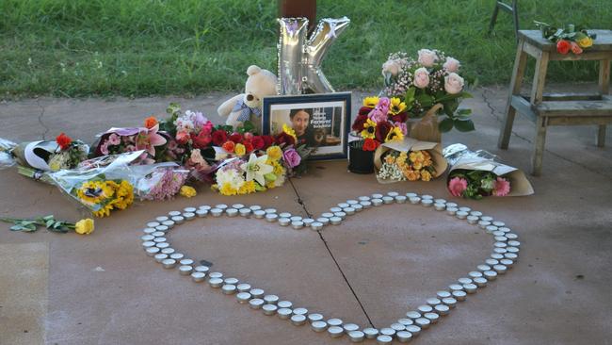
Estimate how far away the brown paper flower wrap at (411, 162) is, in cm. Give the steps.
Edge pixels: (374, 165), (447, 161)
True span ≈ 39.0 cm
Span in the image = √((447 - 374)² + (165 - 161)²) = 73 px
Focal length ≈ 810 px
Depth = focal length · true span / span in the image = 810 · 39.0 / 73 = 432.7 cm
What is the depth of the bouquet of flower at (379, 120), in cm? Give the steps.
Edge pixels: (352, 125), (406, 126)
True span ≈ 28.9 cm
Span in the image = √((406 - 352)² + (126 - 125)²) = 54 px
Depth = focal length · true span / span in the image = 810 · 28.9 / 54 = 433.5 cm
